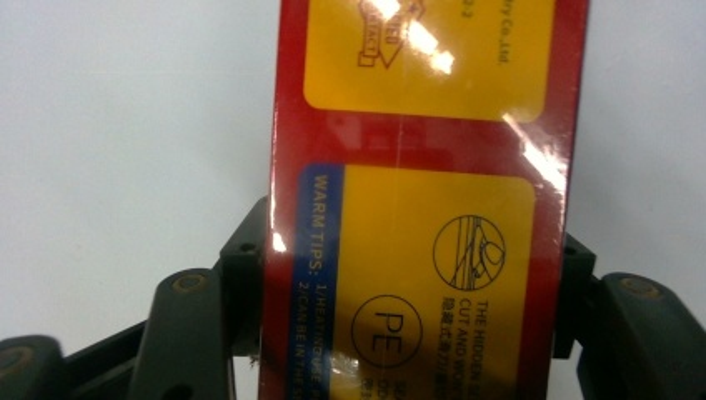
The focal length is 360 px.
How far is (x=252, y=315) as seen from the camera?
79mm

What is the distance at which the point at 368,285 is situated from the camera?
0.232 feet

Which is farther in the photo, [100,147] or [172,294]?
[100,147]

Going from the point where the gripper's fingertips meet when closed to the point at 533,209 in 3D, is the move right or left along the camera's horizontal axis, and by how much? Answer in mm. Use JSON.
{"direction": "right", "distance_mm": 25}

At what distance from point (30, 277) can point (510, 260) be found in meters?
0.151

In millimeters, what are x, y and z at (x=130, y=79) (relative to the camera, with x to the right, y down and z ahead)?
(-72, -40, 117)

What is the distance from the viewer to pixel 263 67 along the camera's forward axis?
0.116 metres

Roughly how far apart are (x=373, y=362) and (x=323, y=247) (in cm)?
2.5

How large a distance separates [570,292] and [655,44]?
92mm

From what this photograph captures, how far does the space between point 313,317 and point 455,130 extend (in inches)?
1.79

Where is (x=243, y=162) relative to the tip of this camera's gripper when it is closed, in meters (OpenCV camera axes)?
(-0.044, -0.021, 0.006)

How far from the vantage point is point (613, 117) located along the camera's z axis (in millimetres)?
114

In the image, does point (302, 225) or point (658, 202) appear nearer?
point (302, 225)

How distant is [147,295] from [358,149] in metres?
0.099

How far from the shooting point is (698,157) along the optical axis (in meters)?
0.114

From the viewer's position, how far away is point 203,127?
0.118m

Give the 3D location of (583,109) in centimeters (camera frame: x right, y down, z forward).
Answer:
(7.4, -2.9, 11.4)

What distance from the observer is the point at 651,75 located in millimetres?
113

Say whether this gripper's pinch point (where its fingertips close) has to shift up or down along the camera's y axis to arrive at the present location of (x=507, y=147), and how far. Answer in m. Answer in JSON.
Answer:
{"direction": "up", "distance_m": 0.018}

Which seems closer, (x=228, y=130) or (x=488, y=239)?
(x=488, y=239)

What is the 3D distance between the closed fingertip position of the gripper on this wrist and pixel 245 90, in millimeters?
62

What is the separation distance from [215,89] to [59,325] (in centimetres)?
9.8

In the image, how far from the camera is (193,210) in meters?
0.120

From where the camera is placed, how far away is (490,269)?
69mm

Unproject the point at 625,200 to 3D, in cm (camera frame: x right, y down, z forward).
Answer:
(8.8, 0.0, 11.6)
